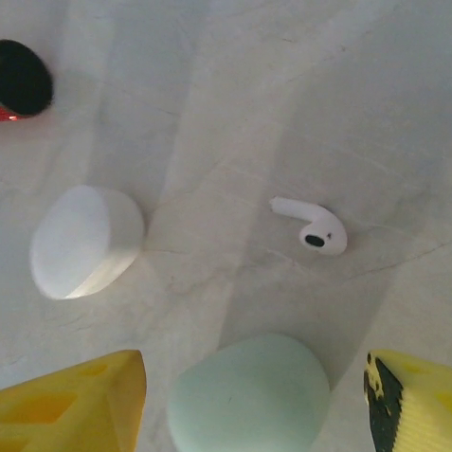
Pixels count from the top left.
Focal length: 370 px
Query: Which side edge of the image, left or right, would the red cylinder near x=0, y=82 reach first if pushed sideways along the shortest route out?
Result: Left.
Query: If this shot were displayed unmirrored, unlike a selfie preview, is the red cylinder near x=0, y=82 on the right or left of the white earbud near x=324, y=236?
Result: Left.
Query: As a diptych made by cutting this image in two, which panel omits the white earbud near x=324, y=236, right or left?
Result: Left.
